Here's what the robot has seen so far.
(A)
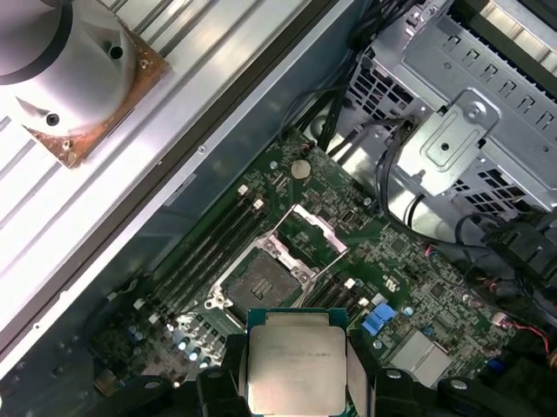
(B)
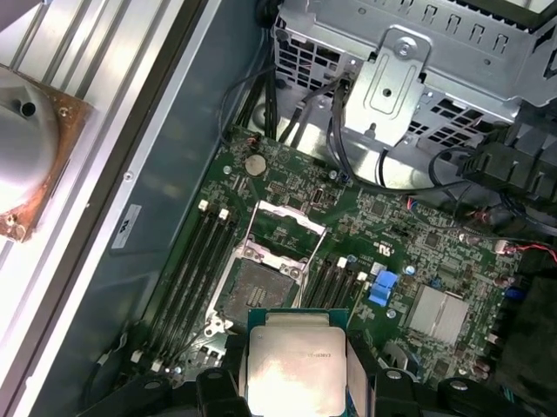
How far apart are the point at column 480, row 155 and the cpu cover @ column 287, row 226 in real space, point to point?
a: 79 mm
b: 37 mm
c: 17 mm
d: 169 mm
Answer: d: 169 mm
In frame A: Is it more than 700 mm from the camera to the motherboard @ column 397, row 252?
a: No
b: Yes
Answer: a: No
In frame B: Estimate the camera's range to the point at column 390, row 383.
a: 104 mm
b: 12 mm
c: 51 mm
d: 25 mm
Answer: a: 104 mm
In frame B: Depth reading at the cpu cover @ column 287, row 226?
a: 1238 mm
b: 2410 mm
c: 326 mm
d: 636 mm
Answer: c: 326 mm
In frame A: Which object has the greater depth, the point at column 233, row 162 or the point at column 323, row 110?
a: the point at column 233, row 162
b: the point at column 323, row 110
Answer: b: the point at column 323, row 110
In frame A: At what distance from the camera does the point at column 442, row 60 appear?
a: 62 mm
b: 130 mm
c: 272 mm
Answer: c: 272 mm
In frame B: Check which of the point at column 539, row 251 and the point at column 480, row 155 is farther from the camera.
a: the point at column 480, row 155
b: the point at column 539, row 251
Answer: b: the point at column 539, row 251
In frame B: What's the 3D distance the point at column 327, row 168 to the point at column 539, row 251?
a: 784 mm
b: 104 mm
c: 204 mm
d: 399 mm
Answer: c: 204 mm
